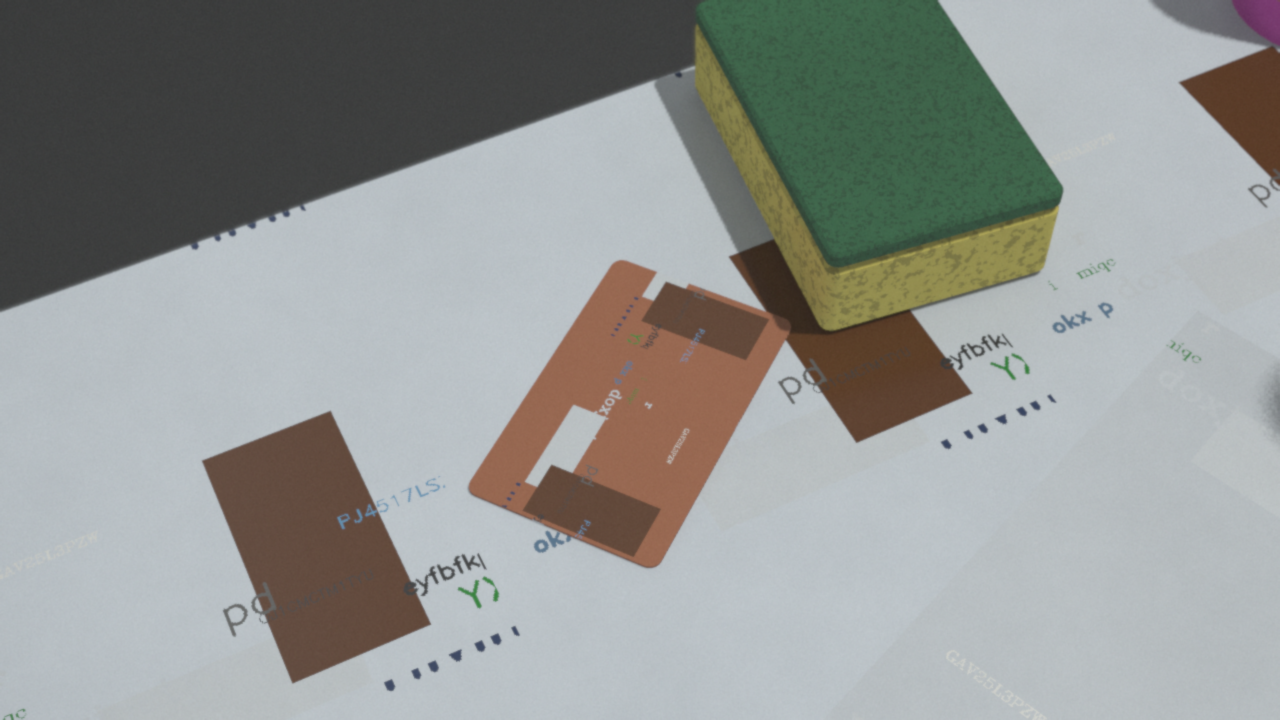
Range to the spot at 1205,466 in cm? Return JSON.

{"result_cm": 44.8}

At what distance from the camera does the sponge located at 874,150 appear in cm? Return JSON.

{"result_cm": 47.2}

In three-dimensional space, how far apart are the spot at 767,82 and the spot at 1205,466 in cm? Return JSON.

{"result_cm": 15.5}

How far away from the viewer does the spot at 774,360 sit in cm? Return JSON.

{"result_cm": 47.1}

